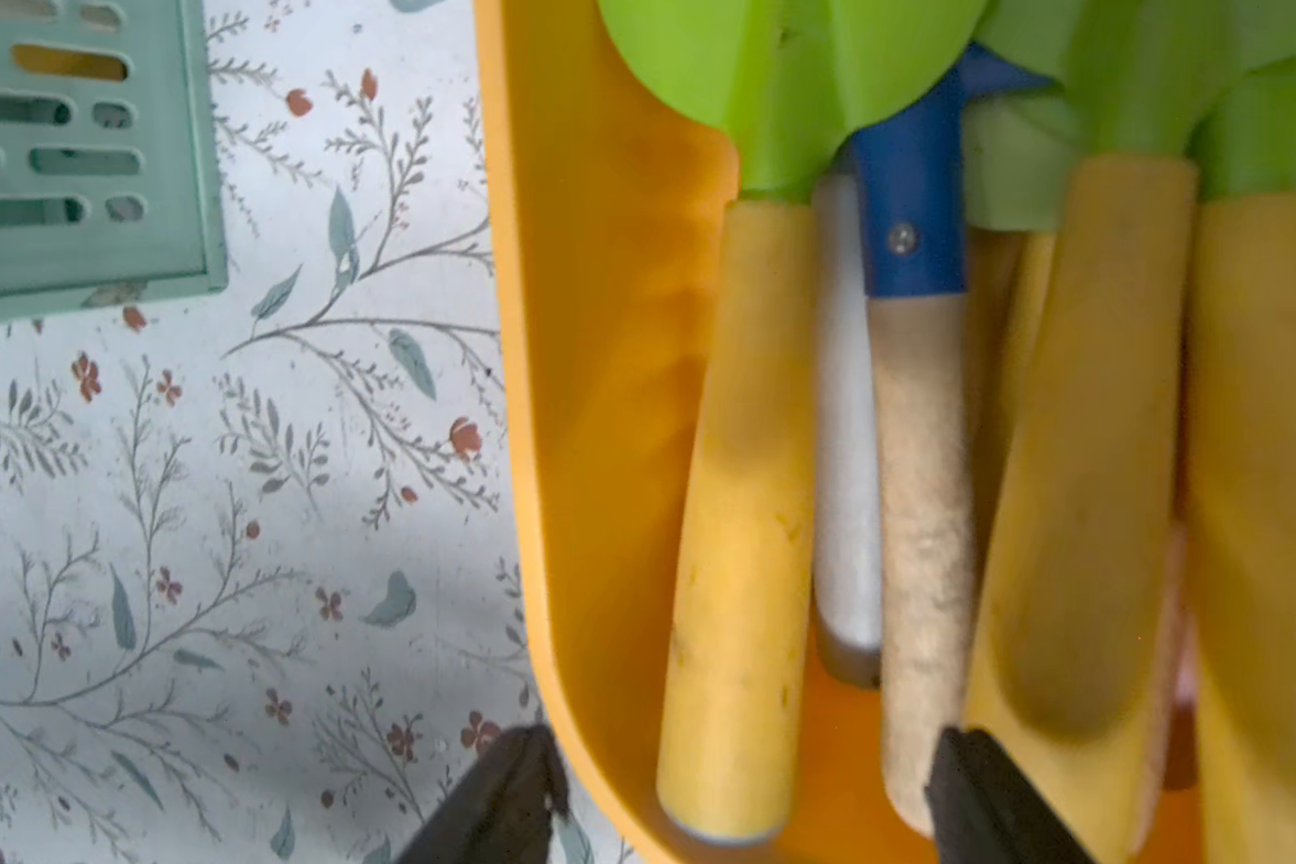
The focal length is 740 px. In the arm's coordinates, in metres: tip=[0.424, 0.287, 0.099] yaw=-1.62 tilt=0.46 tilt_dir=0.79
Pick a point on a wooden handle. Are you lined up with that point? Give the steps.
Wooden handle: pixel (919, 498)
Where the gripper would land: (845, 591)
Gap right in the image ≈ 0.014 m
Gap up in the image ≈ 0.022 m
Image right, in the arm's axes = (cos(yaw), sin(yaw)) = (cos(-1.62), sin(-1.62)) = (-0.049, -0.999)
Image up, in the arm's axes = (-sin(yaw), cos(yaw)) = (0.999, -0.049)
Move = gap right · image right + gap up · image up = 0.014 · (-0.049, -0.999) + 0.022 · (0.999, -0.049) = (0.021, -0.015) m
Goal = tip + move = (0.424, 0.287) + (0.021, -0.015) = (0.445, 0.272) m
Length of the move = √(0.021² + (-0.015)²) = 0.026 m
Lined up (within 0.02 m)? 0.026 ≥ 0.02, so no
